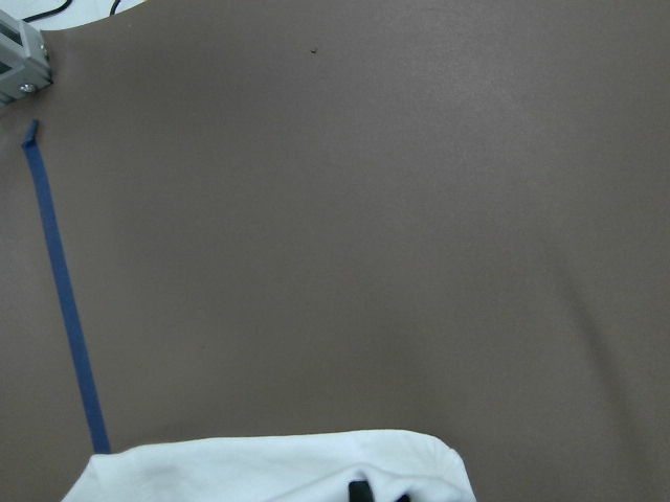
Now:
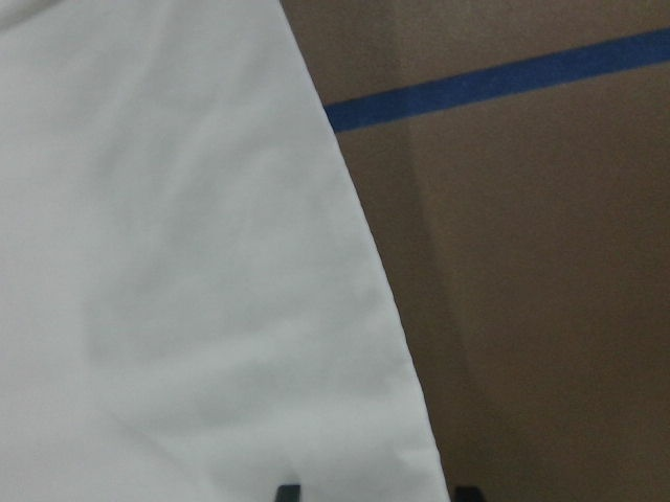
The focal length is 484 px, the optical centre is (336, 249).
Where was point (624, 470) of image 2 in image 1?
out of view
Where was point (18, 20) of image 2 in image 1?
out of view
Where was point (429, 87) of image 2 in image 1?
out of view
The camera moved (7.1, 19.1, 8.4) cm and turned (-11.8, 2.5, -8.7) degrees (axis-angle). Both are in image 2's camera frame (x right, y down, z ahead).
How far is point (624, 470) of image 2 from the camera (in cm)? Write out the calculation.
In image 1: out of view, so can't triangulate
Depth ≈ 15.4 cm
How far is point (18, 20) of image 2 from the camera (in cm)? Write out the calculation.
In image 1: out of view, so can't triangulate
Depth ≈ 17.7 cm
